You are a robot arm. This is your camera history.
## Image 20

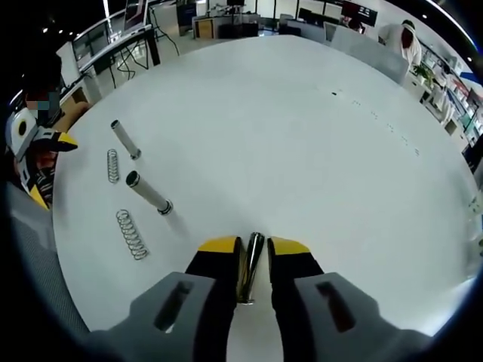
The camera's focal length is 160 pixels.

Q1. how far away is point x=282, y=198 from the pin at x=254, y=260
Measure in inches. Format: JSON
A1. {"value_in": 2.5}

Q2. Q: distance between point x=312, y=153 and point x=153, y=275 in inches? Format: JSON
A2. {"value_in": 8.5}

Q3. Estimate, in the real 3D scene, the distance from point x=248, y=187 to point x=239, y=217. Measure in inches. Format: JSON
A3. {"value_in": 1.3}

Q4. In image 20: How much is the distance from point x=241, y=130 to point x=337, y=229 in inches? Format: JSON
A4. {"value_in": 6.5}

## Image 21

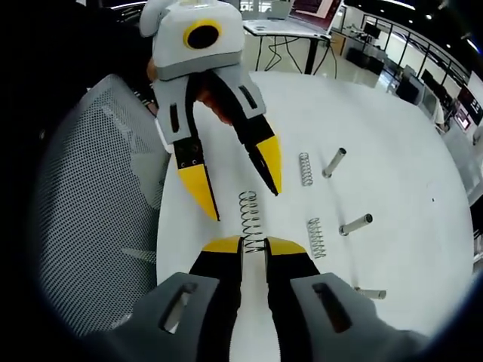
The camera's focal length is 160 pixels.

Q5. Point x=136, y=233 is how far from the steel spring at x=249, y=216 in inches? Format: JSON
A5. {"value_in": 6.5}

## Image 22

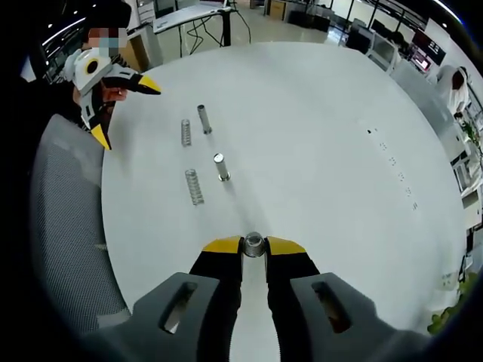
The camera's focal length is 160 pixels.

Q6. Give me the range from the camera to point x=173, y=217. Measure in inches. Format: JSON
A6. {"value_in": 8.1}

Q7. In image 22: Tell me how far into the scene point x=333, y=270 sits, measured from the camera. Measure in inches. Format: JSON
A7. {"value_in": 6.9}

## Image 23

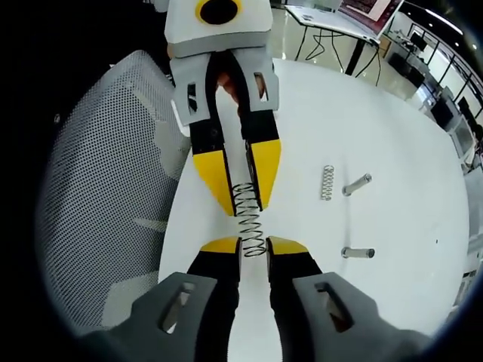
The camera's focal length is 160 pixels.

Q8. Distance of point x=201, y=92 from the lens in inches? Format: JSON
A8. {"value_in": 4.0}

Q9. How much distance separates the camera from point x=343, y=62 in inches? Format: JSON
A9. {"value_in": 25.2}

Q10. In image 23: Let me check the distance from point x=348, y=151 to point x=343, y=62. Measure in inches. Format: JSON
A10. {"value_in": 32.3}

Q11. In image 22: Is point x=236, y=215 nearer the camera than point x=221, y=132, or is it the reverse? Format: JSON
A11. {"value": "point x=236, y=215"}

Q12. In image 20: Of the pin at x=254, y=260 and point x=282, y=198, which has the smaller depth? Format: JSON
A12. {"value": "pin at x=254, y=260"}

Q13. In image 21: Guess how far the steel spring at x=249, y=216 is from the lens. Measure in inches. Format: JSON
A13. {"value_in": 7.9}

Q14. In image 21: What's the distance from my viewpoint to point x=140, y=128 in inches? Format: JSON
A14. {"value_in": 8.2}

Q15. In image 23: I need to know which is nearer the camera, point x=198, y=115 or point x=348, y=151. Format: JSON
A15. {"value": "point x=198, y=115"}

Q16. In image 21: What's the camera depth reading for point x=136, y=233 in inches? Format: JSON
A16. {"value_in": 6.9}

